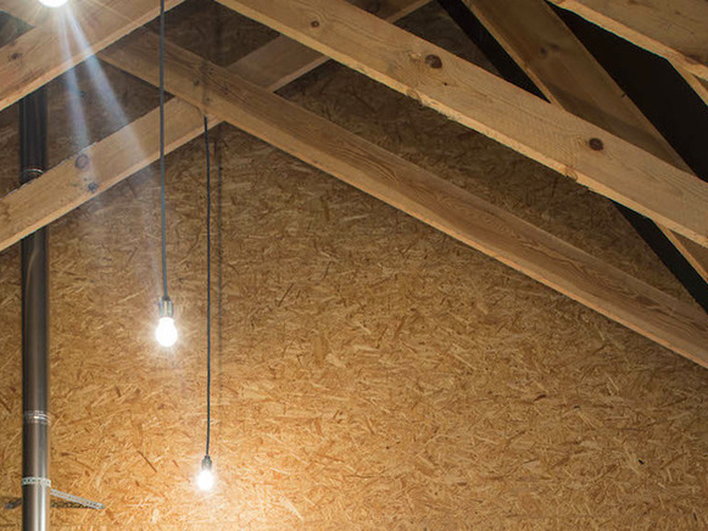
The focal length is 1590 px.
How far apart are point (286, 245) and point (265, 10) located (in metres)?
2.16

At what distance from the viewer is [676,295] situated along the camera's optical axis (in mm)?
8188

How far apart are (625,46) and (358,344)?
2.42 meters

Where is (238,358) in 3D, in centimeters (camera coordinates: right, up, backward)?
(-61, -49, -830)

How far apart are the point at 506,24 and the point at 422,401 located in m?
2.22

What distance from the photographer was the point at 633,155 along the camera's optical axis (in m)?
6.07

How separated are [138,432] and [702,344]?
2884mm

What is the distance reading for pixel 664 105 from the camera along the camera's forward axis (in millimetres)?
6657

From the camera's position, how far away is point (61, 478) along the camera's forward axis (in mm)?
8136

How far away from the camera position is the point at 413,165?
7.63 metres

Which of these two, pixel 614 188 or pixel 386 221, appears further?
pixel 386 221

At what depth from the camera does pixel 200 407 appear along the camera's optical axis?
325 inches

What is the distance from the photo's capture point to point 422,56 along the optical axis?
20.2 ft

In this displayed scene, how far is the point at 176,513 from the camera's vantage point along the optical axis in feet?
26.5

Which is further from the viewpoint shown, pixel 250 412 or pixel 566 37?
pixel 250 412

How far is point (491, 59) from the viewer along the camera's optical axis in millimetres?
8207

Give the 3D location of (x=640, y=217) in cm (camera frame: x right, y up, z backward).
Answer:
(142, 24, -803)

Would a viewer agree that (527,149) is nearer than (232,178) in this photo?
Yes

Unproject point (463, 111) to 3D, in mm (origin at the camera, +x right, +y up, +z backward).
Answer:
(418, 591, -6141)

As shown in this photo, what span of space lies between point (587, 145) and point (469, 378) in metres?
2.42

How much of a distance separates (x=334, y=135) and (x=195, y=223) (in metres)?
1.27
